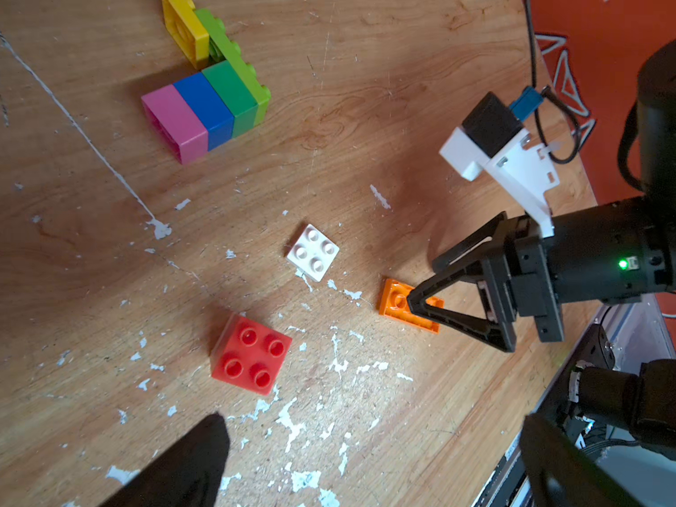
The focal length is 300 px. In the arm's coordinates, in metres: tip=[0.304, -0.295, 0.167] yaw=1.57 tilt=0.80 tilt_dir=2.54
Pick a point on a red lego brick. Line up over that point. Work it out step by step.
Red lego brick: at (250, 355)
Where the gripper would land: (272, 362)
Error right in the image ≈ -0.024 m
Error up in the image ≈ 0.012 m
Image right, in the arm's axes = (cos(yaw), sin(yaw)) = (cos(1.57), sin(1.57)) = (0.001, 1.000)
Image up, in the arm's axes = (-sin(yaw), cos(yaw)) = (-1.000, 0.001)
Move = error right * image right + error up * image up = -0.024 * (0.001, 1.000) + 0.012 * (-1.000, 0.001) = (-0.012, -0.024) m
New position = tip + move = (0.304, -0.295) + (-0.012, -0.024) = (0.292, -0.319) m
Distance to move = sqrt((-0.012)^2 + (-0.024)^2) = 0.027 m
Already lined up (within 0.02 m)? 0.027 >= 0.02, so no
